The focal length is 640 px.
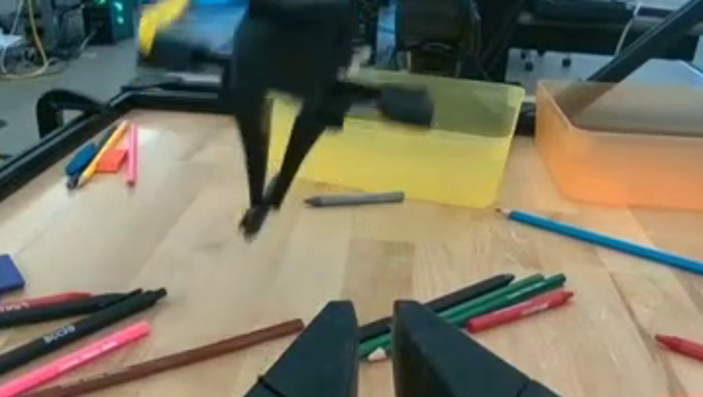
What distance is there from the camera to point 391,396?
13.16 inches

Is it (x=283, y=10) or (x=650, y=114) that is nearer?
(x=283, y=10)

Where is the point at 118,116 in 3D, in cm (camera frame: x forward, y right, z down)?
(73.3, -27.3, -9.5)

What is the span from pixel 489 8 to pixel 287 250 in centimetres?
79.4

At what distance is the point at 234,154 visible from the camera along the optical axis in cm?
64.8

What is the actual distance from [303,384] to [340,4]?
0.29 meters

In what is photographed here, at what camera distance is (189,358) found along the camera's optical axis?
34.8 cm

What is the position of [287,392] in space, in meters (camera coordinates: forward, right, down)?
(0.071, -0.007, 0.022)

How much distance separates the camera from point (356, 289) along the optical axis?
1.405ft

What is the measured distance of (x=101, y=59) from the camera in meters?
4.49

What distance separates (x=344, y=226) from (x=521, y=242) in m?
0.14

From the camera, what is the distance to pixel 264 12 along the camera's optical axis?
323 millimetres

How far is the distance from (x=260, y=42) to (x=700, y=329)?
321mm

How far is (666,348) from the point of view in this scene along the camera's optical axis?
0.38 m

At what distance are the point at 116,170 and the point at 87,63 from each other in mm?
4259

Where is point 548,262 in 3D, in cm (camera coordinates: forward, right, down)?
(47.6, 14.5, 4.8)

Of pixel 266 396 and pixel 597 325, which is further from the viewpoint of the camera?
pixel 597 325

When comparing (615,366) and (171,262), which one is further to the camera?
(171,262)

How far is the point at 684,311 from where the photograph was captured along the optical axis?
42.4 centimetres

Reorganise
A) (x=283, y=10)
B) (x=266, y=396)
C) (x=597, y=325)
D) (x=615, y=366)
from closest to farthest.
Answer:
(x=266, y=396) < (x=283, y=10) < (x=615, y=366) < (x=597, y=325)

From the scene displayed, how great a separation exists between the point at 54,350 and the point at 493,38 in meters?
0.93

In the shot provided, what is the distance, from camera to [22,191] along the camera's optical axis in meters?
0.55

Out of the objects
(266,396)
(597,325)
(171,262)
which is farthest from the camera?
(171,262)
